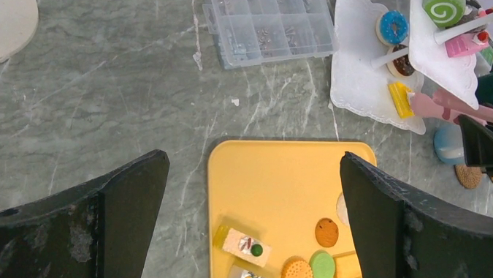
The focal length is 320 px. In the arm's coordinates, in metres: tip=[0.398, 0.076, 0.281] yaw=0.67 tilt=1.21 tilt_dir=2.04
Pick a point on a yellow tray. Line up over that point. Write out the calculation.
Yellow tray: at (273, 178)
Where the gripper would land: (153, 186)
Error right in the image ≈ 0.165 m
Error up in the image ≈ 0.018 m
Image right, in the arm's axes = (cos(yaw), sin(yaw)) = (cos(0.67), sin(0.67)) = (0.784, 0.621)
Image up, in the arm's axes = (-sin(yaw), cos(yaw)) = (-0.621, 0.784)
Move = error right × image right + error up × image up = 0.165 × (0.784, 0.621) + 0.018 × (-0.621, 0.784) = (0.118, 0.117) m
New position = tip + move = (0.398, 0.076) + (0.118, 0.117) = (0.516, 0.193) m
Distance to move = √(0.118² + 0.117²) = 0.166 m
Lined up before moving (within 0.02 m)? 0.166 ≥ 0.02, so no
